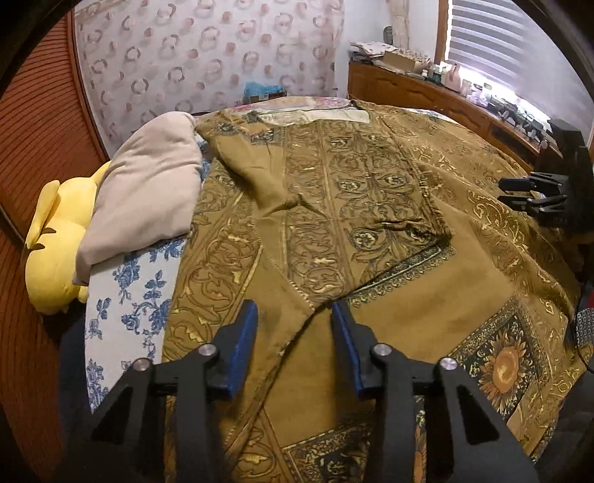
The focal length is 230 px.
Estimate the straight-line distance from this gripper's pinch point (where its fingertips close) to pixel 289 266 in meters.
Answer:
0.02

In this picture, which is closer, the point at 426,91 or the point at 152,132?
the point at 152,132

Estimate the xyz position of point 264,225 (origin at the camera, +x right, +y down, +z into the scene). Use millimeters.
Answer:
(-21, -15, 158)

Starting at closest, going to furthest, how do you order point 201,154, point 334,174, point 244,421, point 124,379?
1. point 124,379
2. point 244,421
3. point 334,174
4. point 201,154

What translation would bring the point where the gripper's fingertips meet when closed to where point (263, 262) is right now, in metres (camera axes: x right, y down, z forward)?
(-0.019, -0.025, 0.009)

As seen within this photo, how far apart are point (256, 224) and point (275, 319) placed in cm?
7.0

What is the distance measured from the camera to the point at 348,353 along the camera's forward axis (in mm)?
79

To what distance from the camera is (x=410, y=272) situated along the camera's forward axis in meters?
0.13

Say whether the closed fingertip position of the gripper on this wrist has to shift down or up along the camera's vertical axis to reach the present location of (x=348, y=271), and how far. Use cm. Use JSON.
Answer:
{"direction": "up", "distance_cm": 2.0}

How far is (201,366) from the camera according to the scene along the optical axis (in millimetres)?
65

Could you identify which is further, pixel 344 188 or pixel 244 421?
pixel 344 188

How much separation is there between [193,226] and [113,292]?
84mm

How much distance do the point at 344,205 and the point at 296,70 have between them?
208.9cm

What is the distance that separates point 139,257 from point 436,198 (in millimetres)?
250

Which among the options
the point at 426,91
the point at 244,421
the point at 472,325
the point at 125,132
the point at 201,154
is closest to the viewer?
the point at 244,421

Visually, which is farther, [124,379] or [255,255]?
[255,255]

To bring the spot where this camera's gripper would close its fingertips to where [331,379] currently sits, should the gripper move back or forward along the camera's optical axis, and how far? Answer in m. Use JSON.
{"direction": "back", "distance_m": 0.034}

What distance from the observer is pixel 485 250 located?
0.14m

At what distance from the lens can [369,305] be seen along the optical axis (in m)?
0.12

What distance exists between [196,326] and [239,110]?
1.31 metres

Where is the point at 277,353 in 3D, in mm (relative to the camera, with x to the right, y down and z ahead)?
(-9, 52, 102)

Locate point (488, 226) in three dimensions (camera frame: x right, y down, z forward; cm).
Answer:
(16.8, -1.8, 14.4)

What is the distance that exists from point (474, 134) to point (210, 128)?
50.0cm

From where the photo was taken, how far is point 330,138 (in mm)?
239

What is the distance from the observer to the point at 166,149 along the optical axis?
203 mm

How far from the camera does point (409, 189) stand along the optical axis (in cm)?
17.5

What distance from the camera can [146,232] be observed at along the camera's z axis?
14.7cm
